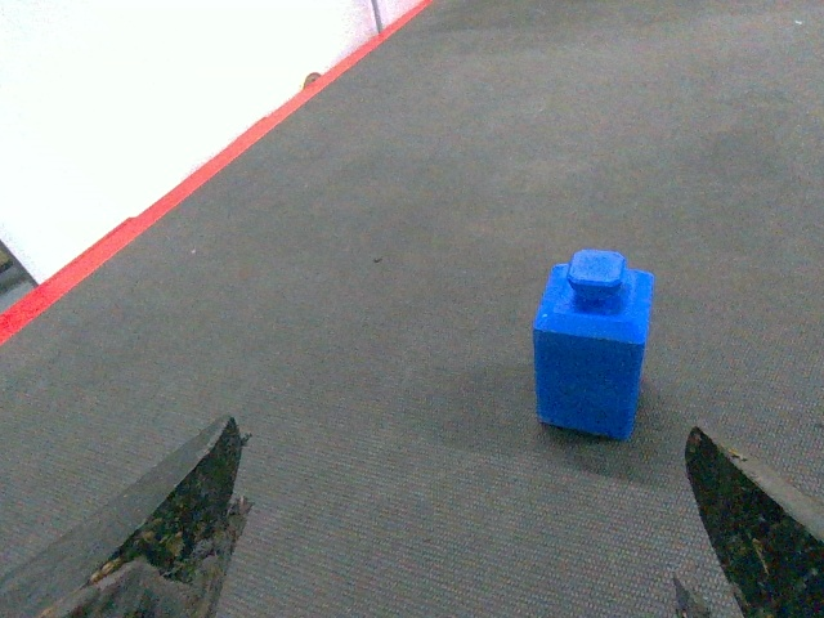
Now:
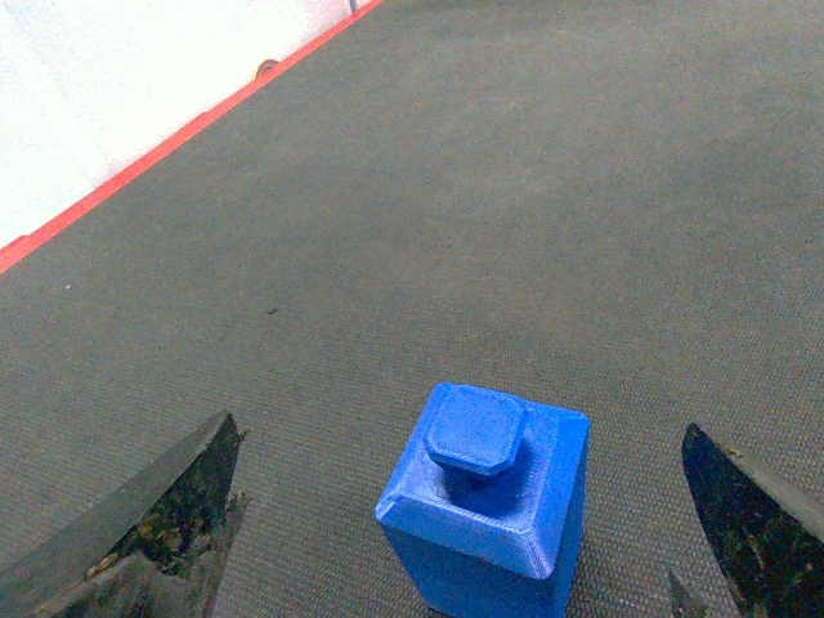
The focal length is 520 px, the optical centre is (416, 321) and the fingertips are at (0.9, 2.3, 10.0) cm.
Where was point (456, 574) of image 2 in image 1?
[577, 366]
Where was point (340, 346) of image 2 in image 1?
[440, 282]
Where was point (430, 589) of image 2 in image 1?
[550, 394]
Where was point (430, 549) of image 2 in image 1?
[567, 344]
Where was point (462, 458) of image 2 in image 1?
[592, 280]
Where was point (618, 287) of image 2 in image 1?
[647, 234]
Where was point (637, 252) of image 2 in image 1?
[658, 211]
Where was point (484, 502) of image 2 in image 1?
[600, 311]
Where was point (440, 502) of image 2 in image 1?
[575, 313]
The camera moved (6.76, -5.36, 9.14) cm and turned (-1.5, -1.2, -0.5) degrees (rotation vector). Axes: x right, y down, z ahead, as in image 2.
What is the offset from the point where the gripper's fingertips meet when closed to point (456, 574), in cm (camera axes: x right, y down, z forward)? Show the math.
In image 1: (577, 366)
Lens distortion: small
Without the rotation = (577, 366) rotated by (1.5, 1.2, 0.5) degrees = (588, 354)
Parallax in y = 354 - 574 = -220 px
Pixels from centre = 354 - 321 = 33 px
Depth = (focal length × move down - pixels from centre × move ahead) / parallax = (520 × (-5.36) - 33 × 9.14) / (-220) = (-2787.2 - 301.62) / (-220) = -3088.82 / (-220) = 14.0 cm
Right of the camera = (x - centre x) × depth / focal length = (456 - 416) × 14.0 / 520 = 1.1 cm
Down from the camera = (y - centre y) × depth / focal length = (574 - 321) × 14.0 / 520 = 6.8 cm
Offset = (right, down, depth) - fingertips = (1.1, 6.8, 14.0) - (0.9, 2.3, 10.0) = (0.2, 4.5, 4.0) cm
Is that point where the fingertips would close? no
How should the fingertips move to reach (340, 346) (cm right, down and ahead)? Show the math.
In image 1: (440, 282)
Lens distortion: small
Without the rotation = (440, 282) rotated by (1.5, 1.2, 0.5) degrees = (451, 268)
Parallax in x = 451 - 340 = 111 px
Pixels from centre = 451 - 416 = 35 px
Depth = (focal length × move right - pixels from centre × move ahead) / parallax = (520 × 6.76 - 35 × 9.14) / 111 = (3515.2 - 319.9) / 111 = 3195.3 / 111 = 28.8 cm
Right of the camera = (x - centre x) × depth / focal length = (340 - 416) × 28.8 / 520 = -4.2 cm
Down from the camera = (y - centre y) × depth / focal length = (346 - 321) × 28.8 / 520 = 1.4 cm
Offset = (right, down, depth) - fingertips = (-4.2, 1.4, 28.8) - (0.9, 2.3, 10.0) = (-5.1, -0.9, 18.8) cm
Is that point where the fingertips would close? no
